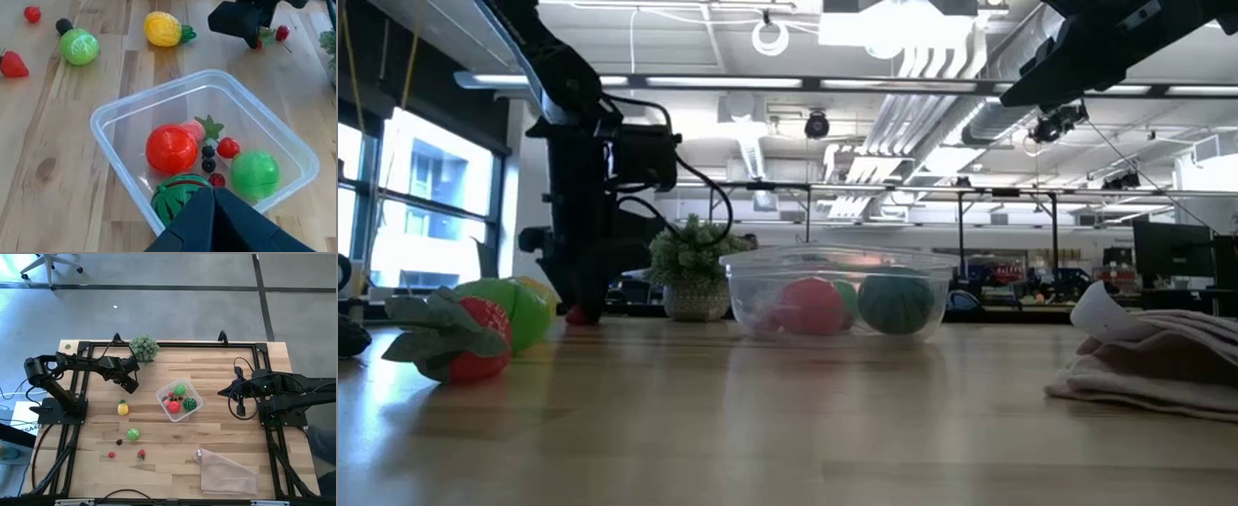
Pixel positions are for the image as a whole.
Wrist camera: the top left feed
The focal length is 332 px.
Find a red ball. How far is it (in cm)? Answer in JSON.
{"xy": [171, 149], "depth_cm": 32.7}
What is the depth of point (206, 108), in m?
0.44
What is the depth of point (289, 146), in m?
0.33
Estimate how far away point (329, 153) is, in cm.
41.8
